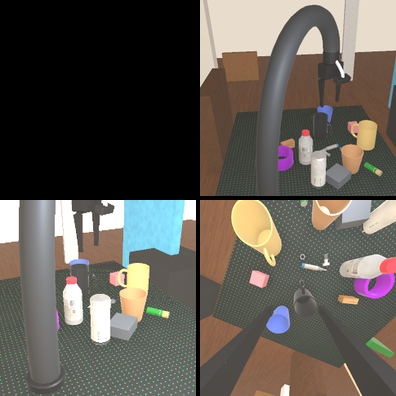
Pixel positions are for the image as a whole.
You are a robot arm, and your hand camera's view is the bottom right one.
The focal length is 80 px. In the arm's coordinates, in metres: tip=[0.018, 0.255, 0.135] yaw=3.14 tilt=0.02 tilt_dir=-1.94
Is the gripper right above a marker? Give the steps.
Marker: at (312, 267)
Going straight down, the gripper lands at: (295, 290)
Offset right in the picture ≈ 0.058 m
Offset up in the picture ≈ 0.082 m
Picture right, in the arm's axes = (cos(yaw), sin(yaw)) = (cos(3.14), sin(3.14)) = (-1.000, 0.002)
Picture up, in the arm's axes = (-sin(yaw), cos(yaw)) = (-0.002, -1.000)
Move = offset right * picture right + offset up * picture up = 0.058 * (-1.000, 0.002) + 0.082 * (-0.002, -1.000) = (-0.058, -0.082) m
Goal = tip + move = (0.018, 0.255) + (-0.058, -0.082) = (-0.040, 0.173) m
Distance to move = sqrt((-0.058)^2 + (-0.082)^2) = 0.100 m
Lined up (within 0.02 m)? 0.100 >= 0.02, so no
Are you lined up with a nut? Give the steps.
Nut: at (302, 255)
Going straight down, the gripper lands at: (295, 290)
Offset right in the picture ≈ 0.024 m
Offset up in the picture ≈ 0.121 m
Picture right, in the arm's axes = (cos(yaw), sin(yaw)) = (cos(3.14), sin(3.14)) = (-1.000, 0.002)
Picture up, in the arm's axes = (-sin(yaw), cos(yaw)) = (-0.002, -1.000)
Move = offset right * picture right + offset up * picture up = 0.024 * (-1.000, 0.002) + 0.121 * (-0.002, -1.000) = (-0.024, -0.121) m
Goal = tip + move = (0.018, 0.255) + (-0.024, -0.121) = (-0.006, 0.134) m
Distance to move = sqrt((-0.024)^2 + (-0.121)^2) = 0.123 m
Lined up (within 0.02 m)? 0.123 >= 0.02, so no
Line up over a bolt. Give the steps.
Bolt: at (326, 260)
Going straight down, the gripper lands at: (295, 290)
Offset right in the picture ≈ 0.104 m
Offset up in the picture ≈ 0.103 m
Picture right, in the arm's axes = (cos(yaw), sin(yaw)) = (cos(3.14), sin(3.14)) = (-1.000, 0.002)
Picture up, in the arm's axes = (-sin(yaw), cos(yaw)) = (-0.002, -1.000)
Move = offset right * picture right + offset up * picture up = 0.104 * (-1.000, 0.002) + 0.103 * (-0.002, -1.000) = (-0.104, -0.103) m
Goal = tip + move = (0.018, 0.255) + (-0.104, -0.103) = (-0.086, 0.152) m
Distance to move = sqrt((-0.104)^2 + (-0.103)^2) = 0.146 m
Lined up already (within 0.02 m)? 0.146 >= 0.02, so no
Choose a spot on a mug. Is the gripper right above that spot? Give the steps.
Mug: at (304, 302)
Going straight down, the gripper lands at: (295, 290)
Offset right in the picture ≈ 0.037 m
Offset up in the picture ≈ -0.053 m
Picture right, in the arm's axes = (cos(yaw), sin(yaw)) = (cos(3.14), sin(3.14)) = (-1.000, 0.002)
Picture up, in the arm's axes = (-sin(yaw), cos(yaw)) = (-0.002, -1.000)
Move = offset right * picture right + offset up * picture up = 0.037 * (-1.000, 0.002) + (-0.053) * (-0.002, -1.000) = (-0.037, 0.053) m
Goal = tip + move = (0.018, 0.255) + (-0.037, 0.053) = (-0.019, 0.308) m
Distance to move = sqrt((-0.037)^2 + 0.053^2) = 0.065 m
Lined up (within 0.02 m)? 0.065 >= 0.02, so no
